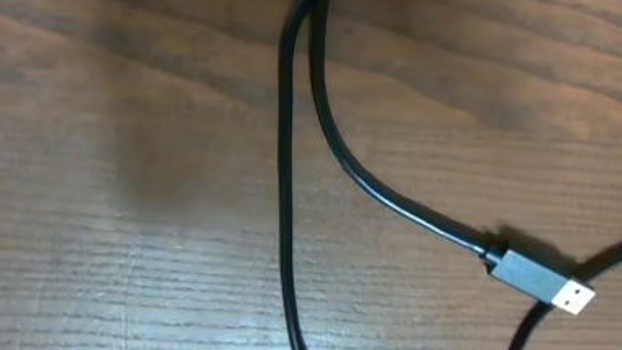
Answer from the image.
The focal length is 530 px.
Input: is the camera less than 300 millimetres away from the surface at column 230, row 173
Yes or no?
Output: yes
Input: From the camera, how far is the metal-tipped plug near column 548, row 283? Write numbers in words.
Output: one hundred eighty-eight millimetres
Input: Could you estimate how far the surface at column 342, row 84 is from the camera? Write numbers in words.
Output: one hundred eighty-three millimetres
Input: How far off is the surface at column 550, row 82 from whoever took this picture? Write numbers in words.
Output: one hundred ninety-two millimetres
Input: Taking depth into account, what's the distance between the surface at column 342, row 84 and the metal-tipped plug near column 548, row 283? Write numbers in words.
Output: one hundred four millimetres
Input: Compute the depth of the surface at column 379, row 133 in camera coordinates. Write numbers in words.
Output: one hundred eighty-six millimetres
